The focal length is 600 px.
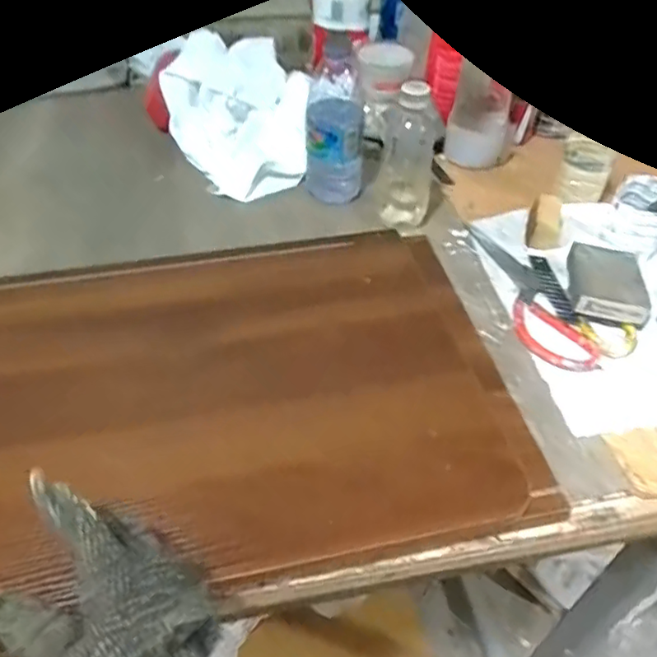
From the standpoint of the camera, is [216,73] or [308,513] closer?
[308,513]

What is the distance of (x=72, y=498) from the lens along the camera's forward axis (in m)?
0.345

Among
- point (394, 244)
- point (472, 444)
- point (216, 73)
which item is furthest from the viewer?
point (216, 73)

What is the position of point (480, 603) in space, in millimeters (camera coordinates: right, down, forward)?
(312, 565, 1223)

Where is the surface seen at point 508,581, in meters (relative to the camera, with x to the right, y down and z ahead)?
(0.364, 0.512, 1.205)

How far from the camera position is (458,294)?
24.15 inches

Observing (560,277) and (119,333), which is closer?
(119,333)

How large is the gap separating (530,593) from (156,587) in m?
1.079

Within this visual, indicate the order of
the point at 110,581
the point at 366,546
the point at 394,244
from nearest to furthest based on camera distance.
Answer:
the point at 110,581 < the point at 366,546 < the point at 394,244

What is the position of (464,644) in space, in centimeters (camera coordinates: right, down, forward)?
(26.2, 60.7, 114.6)

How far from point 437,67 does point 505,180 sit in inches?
7.48

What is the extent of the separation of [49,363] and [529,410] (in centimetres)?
42.4

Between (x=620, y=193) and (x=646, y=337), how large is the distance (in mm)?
179

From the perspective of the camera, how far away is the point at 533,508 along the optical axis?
0.453 m

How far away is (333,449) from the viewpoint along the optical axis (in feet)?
1.503

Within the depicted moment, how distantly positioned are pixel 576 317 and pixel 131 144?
2.110ft

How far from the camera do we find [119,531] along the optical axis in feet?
1.148

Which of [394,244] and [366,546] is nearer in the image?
[366,546]

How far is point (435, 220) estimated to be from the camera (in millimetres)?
726

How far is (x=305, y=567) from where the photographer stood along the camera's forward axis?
41.7 cm

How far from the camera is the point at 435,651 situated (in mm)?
1141

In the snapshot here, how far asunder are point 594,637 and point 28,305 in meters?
0.756

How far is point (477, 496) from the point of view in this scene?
1.428 ft
